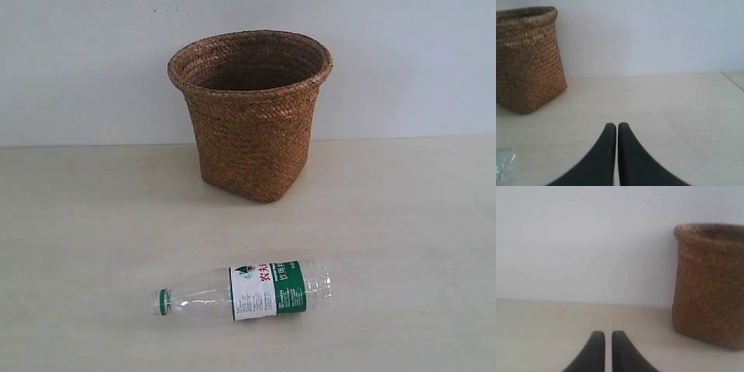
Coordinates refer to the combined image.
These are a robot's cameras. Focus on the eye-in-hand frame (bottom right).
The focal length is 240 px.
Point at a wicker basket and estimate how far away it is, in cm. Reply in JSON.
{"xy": [720, 283], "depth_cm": 45.7}
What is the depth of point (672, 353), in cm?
49.3
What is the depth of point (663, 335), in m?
0.556
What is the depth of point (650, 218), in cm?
59.1
